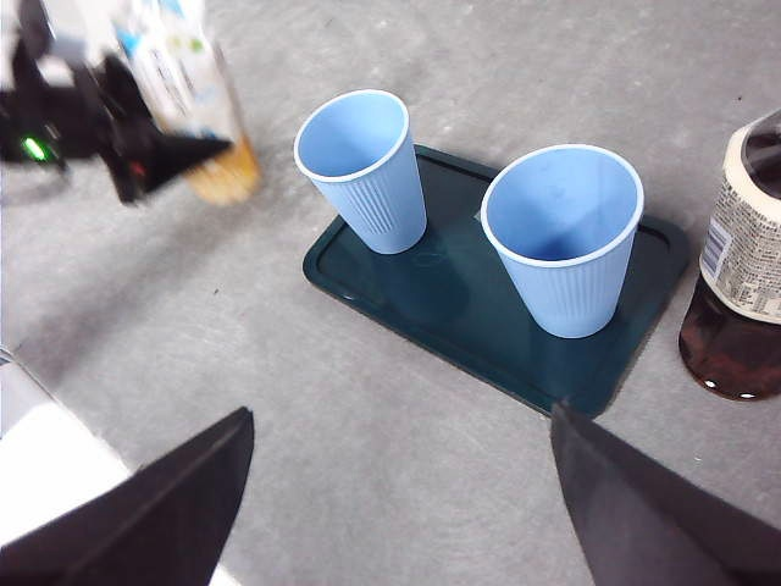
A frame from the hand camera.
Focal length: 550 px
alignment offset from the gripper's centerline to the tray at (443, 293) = 32 mm to the right, 80 mm down.
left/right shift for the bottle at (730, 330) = 156 mm to the right.
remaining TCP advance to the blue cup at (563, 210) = 241 mm.
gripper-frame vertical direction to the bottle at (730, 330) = Down.
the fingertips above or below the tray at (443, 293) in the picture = Below.
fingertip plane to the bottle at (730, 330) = 133 mm.
